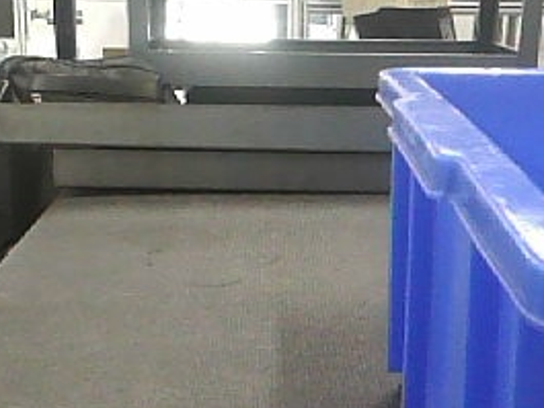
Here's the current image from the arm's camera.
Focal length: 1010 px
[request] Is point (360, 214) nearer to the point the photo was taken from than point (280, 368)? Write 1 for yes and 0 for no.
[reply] 0
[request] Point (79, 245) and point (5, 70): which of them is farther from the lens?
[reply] Point (5, 70) is deeper.
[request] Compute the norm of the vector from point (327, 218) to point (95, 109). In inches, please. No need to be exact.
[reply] They're about 10 inches apart.
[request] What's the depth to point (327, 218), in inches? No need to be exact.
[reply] I'd say 35 inches.
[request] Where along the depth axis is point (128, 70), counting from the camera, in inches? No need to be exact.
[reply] Roughly 60 inches from the viewpoint.
